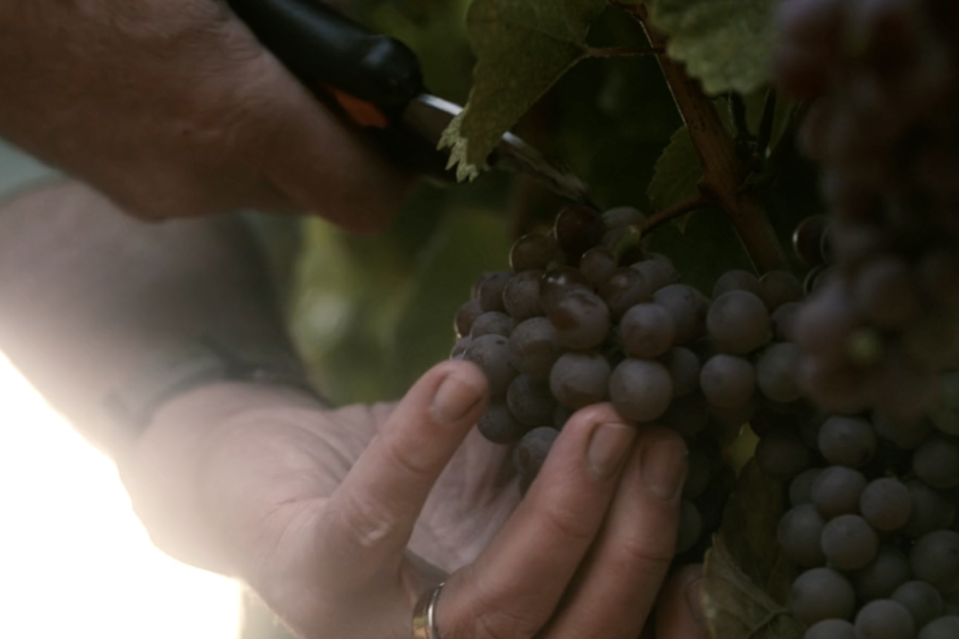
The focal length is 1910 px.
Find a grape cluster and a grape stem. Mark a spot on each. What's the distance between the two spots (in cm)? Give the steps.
Grape cluster: pixel (888, 579), depth ≈ 46.9 cm
Grape stem: pixel (718, 157), depth ≈ 50.0 cm
Gap in the image plane ≈ 11.4 cm
Depth gap = 50.0 − 46.9 = 3.1 cm
Straight-line distance = √(gap in the image plane² + depth gap²) = √(11.4² + 3.1²) = 11.8 cm
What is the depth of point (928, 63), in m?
0.34
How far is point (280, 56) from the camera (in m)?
0.67
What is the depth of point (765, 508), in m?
0.50
